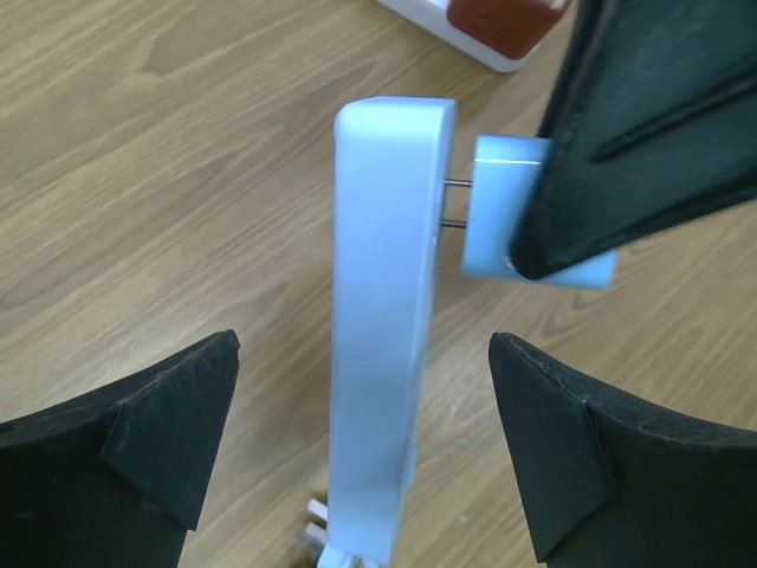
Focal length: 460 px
Q: How far left or right should I steer the arm to line up with the red-brown cube adapter? Answer in cm. Roughly is fine.
A: 8 cm right
Q: Give the along-axis distance from the fingertip plane to the red-brown cube adapter. Answer in cm. Roughly is fine.
A: 19 cm
